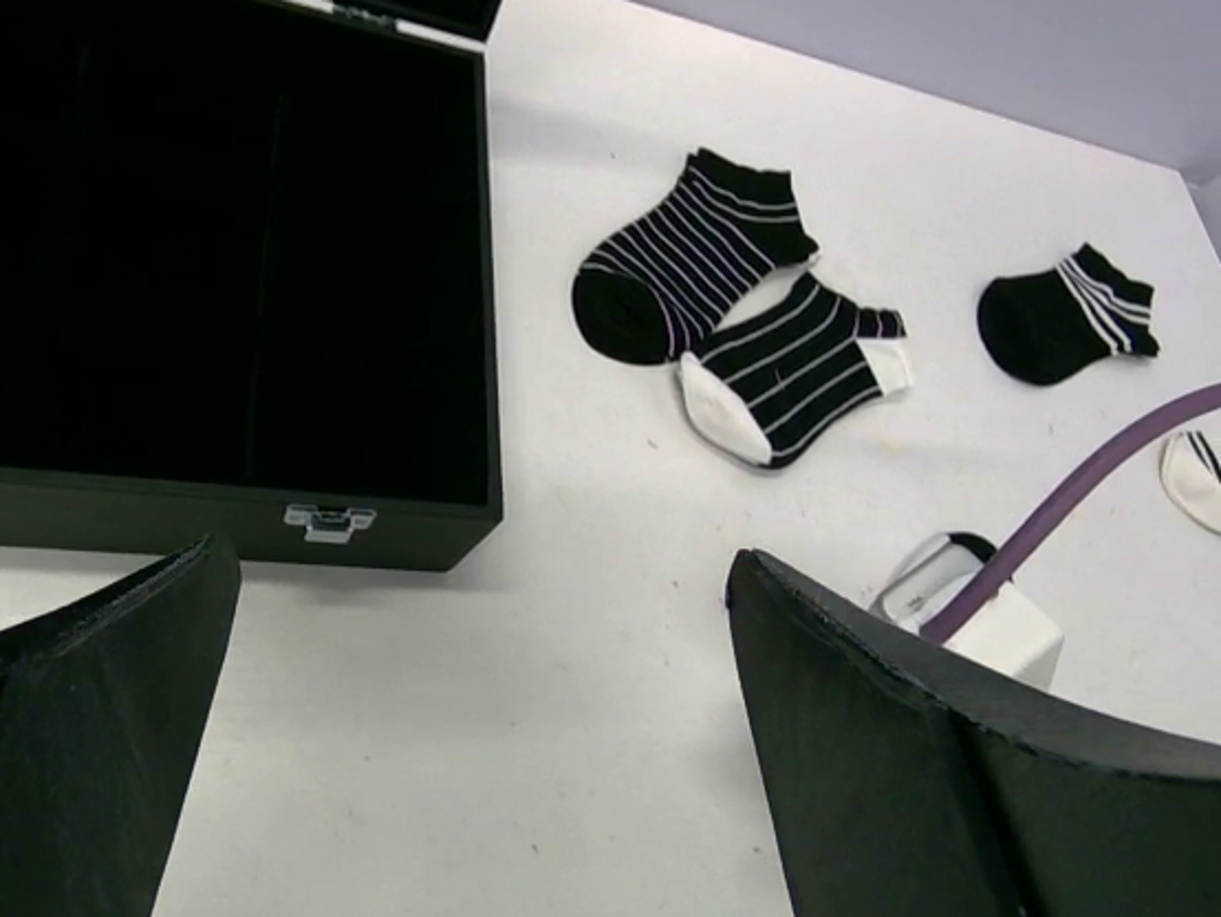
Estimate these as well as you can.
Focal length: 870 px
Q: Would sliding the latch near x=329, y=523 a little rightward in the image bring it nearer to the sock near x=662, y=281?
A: yes
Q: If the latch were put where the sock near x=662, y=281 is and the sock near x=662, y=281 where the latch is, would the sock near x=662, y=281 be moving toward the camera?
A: yes
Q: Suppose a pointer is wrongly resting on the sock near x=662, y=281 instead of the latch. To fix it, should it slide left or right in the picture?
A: left
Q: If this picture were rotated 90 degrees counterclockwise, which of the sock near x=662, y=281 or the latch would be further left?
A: the sock
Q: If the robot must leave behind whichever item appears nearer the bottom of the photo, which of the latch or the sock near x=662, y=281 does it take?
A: the sock
